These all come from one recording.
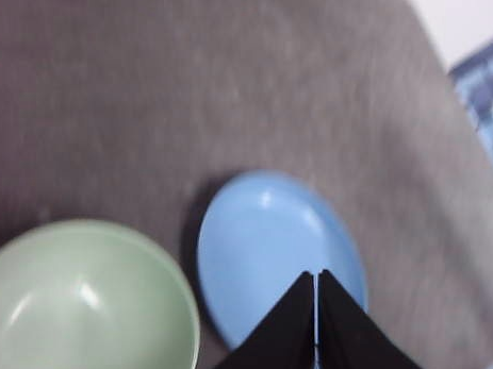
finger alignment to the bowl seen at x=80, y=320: Left by 16.1 cm / down by 14.0 cm
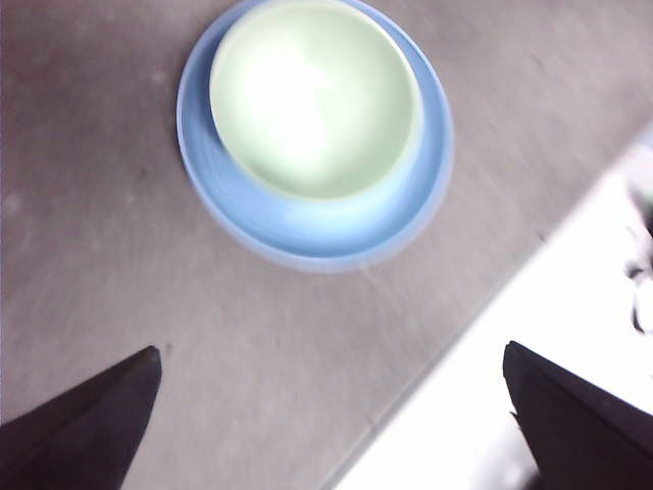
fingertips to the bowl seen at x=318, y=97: 27.5 cm
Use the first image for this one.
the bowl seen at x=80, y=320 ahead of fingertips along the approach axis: 16.8 cm
